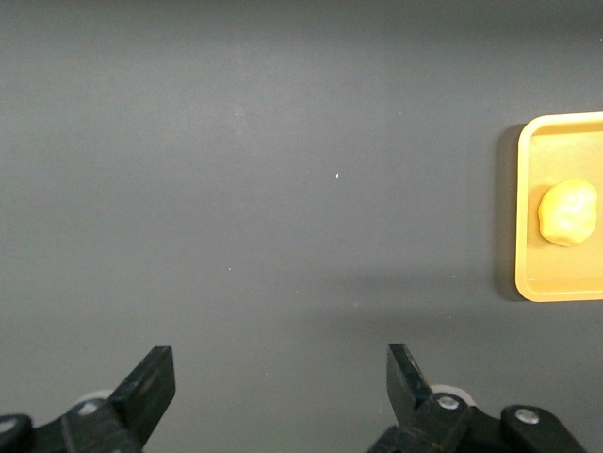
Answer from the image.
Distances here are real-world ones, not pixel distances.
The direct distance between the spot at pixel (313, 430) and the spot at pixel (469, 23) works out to 66.4 centimeters.
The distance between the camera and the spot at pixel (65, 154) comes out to 55.6 centimeters.
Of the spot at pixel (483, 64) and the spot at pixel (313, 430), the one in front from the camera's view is the spot at pixel (483, 64).
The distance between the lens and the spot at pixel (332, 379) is 58.7 centimeters.
